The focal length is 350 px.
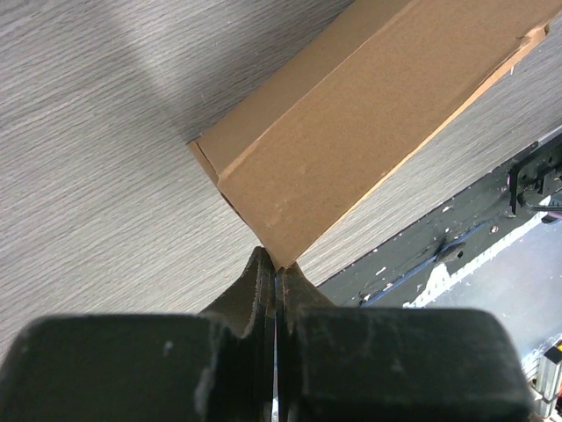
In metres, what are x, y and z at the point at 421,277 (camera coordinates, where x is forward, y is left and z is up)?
(0.381, -0.155, -0.071)

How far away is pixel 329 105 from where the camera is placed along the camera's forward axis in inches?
6.12

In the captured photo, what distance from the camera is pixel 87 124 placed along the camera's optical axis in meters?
0.189

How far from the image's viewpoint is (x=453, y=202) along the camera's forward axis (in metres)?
0.354

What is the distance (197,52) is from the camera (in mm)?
197

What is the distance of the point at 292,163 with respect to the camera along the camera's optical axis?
0.148 metres

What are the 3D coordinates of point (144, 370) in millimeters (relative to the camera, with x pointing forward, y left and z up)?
(30, 12, -14)

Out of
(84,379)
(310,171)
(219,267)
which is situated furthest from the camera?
(219,267)

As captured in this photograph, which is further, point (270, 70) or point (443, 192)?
point (443, 192)

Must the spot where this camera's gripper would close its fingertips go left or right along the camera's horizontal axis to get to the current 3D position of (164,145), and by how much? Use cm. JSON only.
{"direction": "left", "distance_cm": 6.9}

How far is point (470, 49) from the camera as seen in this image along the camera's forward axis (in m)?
0.144

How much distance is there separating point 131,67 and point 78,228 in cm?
10.1

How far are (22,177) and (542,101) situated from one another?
1.463 feet

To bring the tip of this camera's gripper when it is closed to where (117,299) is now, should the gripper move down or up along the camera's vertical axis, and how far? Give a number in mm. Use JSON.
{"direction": "down", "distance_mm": 43}

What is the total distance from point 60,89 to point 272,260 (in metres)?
0.149

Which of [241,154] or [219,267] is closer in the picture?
[241,154]

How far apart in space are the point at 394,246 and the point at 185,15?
10.58 inches

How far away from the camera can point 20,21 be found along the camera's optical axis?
160 mm

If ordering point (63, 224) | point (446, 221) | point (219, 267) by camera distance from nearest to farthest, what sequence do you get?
point (63, 224) < point (219, 267) < point (446, 221)

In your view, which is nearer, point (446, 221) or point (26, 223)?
point (26, 223)

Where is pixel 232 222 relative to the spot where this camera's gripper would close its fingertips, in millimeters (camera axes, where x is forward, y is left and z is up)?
(105, 33, 11)

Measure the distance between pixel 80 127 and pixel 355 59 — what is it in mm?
150

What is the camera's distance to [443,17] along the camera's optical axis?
156 mm

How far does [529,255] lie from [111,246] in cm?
51.9

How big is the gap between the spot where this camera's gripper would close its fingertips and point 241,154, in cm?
4.9

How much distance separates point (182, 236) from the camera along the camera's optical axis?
242 millimetres

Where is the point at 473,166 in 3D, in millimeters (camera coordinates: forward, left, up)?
(344, -193, 46)
